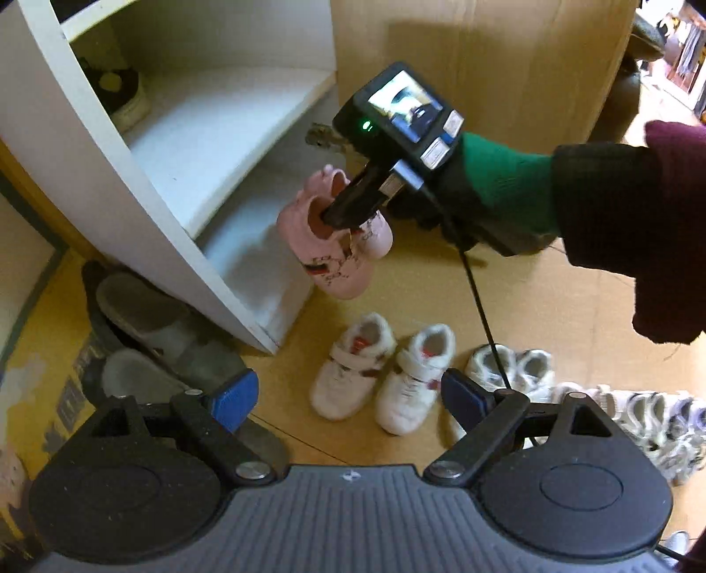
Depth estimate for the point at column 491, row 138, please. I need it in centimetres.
34.1
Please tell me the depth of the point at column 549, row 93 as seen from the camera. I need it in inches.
10.0
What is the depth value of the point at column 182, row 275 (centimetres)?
30.6
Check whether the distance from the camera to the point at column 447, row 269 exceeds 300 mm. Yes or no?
yes
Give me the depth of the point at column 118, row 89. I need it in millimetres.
305
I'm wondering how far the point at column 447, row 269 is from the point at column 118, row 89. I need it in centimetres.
59.3
